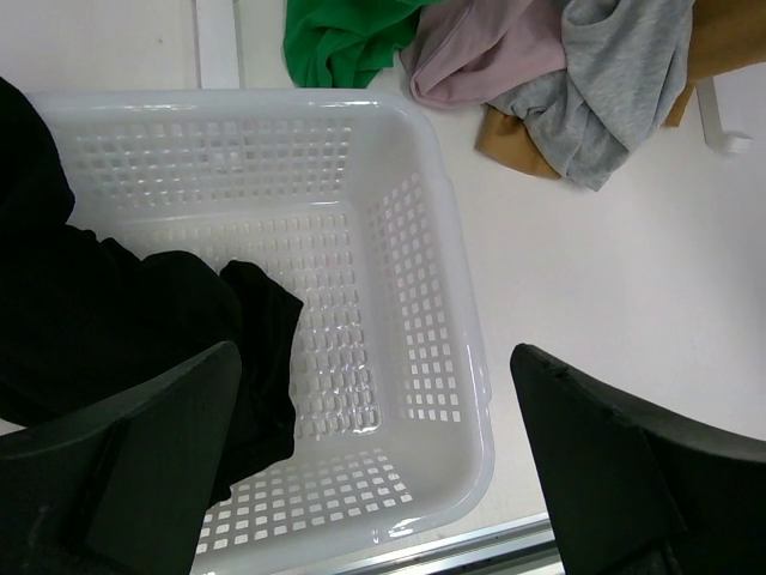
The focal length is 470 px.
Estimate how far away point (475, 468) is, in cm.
26.9
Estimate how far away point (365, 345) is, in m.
0.370
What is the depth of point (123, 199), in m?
0.326
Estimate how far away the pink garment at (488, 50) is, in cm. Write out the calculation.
Actual span ≈ 13.6 cm
Edges: (401, 59), (561, 43)
Apparent span = √((561 − 401)² + (59 − 43)²) = 161 px
Depth = focal length × actual span / apparent span = 470 × 13.6 / 161 = 39.7 cm
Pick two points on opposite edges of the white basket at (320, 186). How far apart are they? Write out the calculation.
Actual span ≈ 26.8 cm
Edges: (224, 91), (372, 544)
Apparent span = √((372 − 224)² + (544 − 91)²) = 477 px
